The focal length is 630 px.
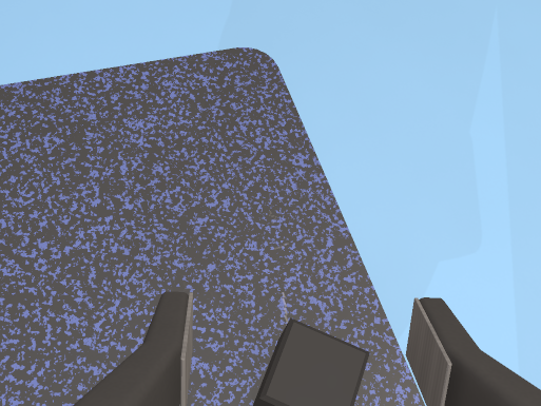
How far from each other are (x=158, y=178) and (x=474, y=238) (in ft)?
0.334

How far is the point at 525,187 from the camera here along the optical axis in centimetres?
21.5

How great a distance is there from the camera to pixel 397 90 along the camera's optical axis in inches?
8.95

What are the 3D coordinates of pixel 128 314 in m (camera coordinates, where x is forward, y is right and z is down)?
(0.173, -0.039, 0.031)

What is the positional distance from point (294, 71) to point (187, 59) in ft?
0.127

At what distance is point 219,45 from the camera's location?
0.738ft

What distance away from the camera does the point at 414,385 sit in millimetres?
176

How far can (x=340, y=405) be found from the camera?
14.9 cm

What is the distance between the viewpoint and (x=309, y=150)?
208mm

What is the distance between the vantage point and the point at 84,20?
22.1 cm

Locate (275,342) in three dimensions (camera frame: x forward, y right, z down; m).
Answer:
(0.175, 0.001, 0.039)

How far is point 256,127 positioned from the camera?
0.210 m
